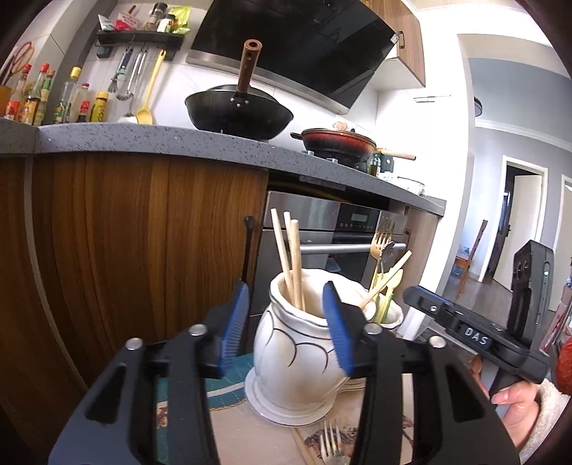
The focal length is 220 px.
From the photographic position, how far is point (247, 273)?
43.0 centimetres

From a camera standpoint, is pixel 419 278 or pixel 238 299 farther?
pixel 419 278

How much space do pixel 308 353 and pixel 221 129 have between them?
1.974 ft

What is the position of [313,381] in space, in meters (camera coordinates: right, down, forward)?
(0.022, 0.108, 0.135)

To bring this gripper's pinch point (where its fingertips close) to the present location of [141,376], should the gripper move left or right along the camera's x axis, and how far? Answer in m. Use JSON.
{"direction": "left", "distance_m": 0.047}

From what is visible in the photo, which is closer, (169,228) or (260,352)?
(260,352)

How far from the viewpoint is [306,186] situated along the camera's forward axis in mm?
535

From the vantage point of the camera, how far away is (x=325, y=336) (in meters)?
0.133

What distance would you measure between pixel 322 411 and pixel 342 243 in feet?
1.494

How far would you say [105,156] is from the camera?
245mm

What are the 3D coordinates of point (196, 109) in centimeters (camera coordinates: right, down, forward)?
(-25.0, -36.2, 52.6)

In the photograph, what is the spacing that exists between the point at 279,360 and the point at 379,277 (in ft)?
0.553

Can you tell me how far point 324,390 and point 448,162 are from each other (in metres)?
1.257

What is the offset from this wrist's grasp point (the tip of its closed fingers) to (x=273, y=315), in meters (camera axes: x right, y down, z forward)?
(-0.007, 0.026, 0.027)

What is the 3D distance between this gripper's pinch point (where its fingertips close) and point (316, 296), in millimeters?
69

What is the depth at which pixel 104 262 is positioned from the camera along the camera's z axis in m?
0.288

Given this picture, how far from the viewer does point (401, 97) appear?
3.579ft

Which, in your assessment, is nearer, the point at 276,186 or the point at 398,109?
the point at 276,186

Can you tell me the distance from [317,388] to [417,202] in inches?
31.18

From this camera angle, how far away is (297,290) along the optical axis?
16.7cm

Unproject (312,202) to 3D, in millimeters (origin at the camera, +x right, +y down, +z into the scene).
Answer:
(67, -71, 486)

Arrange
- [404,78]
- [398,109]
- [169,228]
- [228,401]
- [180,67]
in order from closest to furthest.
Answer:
[228,401], [169,228], [180,67], [404,78], [398,109]

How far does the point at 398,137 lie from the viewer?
1.155 m

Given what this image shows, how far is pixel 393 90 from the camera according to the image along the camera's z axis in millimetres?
1130

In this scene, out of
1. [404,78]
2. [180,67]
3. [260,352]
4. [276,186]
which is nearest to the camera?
[260,352]

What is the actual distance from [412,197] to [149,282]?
81.2 cm

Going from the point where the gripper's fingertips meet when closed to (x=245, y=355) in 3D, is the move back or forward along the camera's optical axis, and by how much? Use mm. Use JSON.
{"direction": "forward", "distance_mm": 130}
